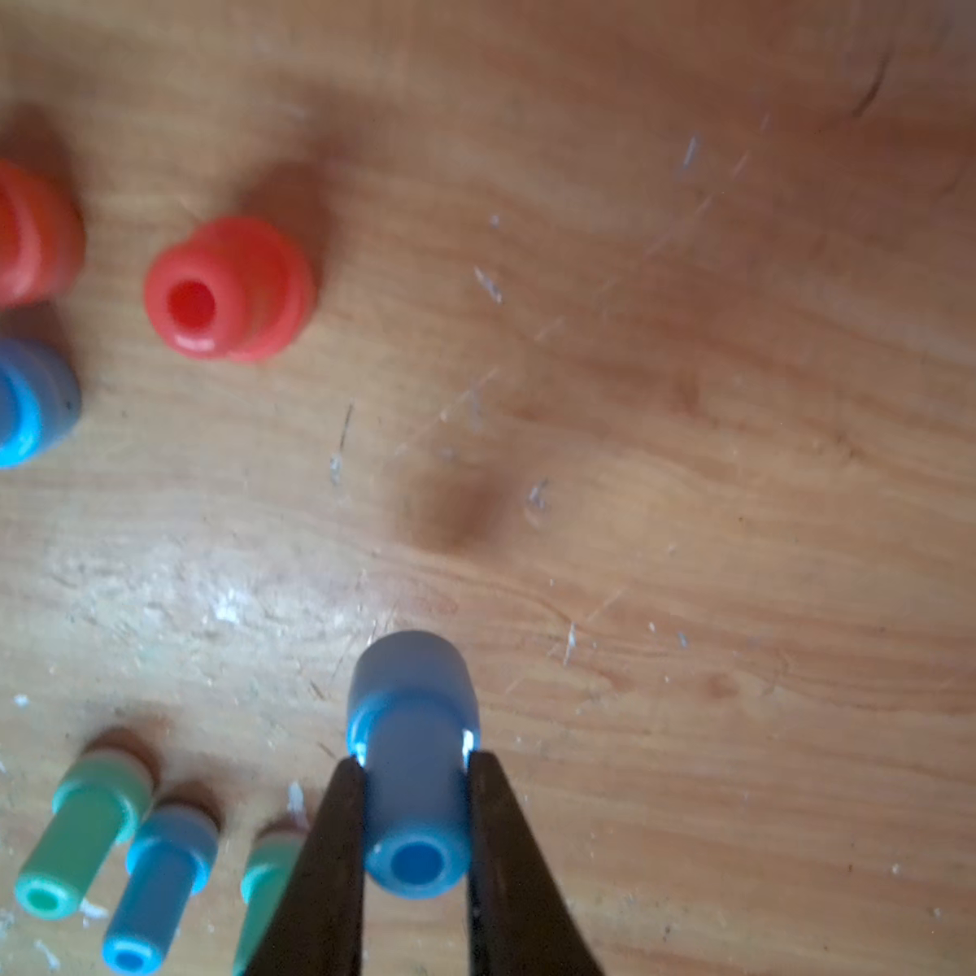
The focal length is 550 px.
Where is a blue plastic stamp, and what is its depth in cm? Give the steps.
Position in the image: (410, 696)
Edge pixels: (359, 761), (465, 768)
Apparent span = √((465 - 359)² + (768 - 761)²) = 106 px
True span ≈ 1.8 cm
Depth = focal length × true span / apparent span = 550 × 1.8 / 106 = 9.3 cm
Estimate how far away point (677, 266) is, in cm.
11.9
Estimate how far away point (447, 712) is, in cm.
9.8
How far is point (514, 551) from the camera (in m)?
0.143
